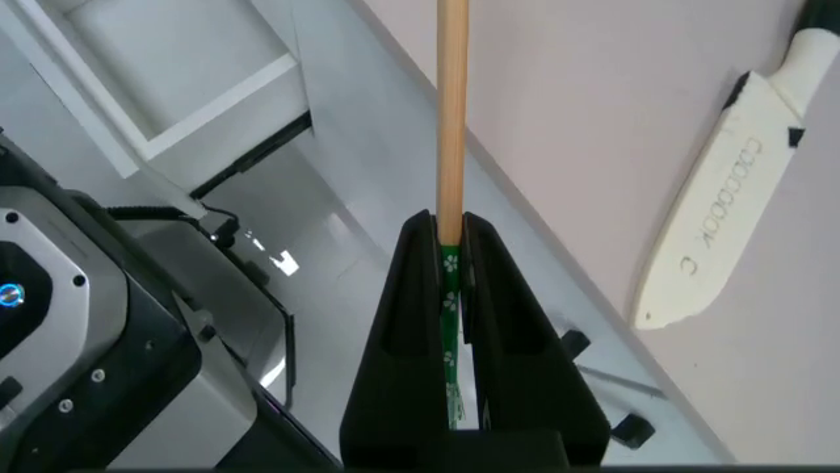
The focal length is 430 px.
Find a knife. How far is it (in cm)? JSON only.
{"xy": [729, 209], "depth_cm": 20.5}
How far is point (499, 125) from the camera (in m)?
0.204
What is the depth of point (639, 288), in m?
0.208
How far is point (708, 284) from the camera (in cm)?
20.6
